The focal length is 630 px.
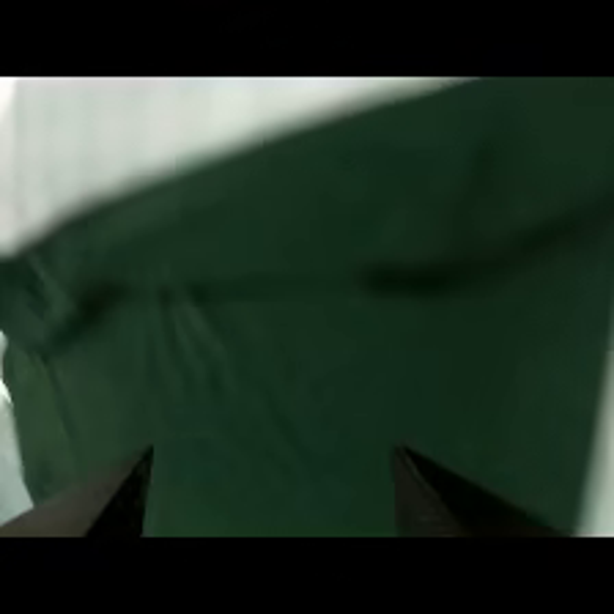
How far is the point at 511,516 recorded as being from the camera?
0.469 feet
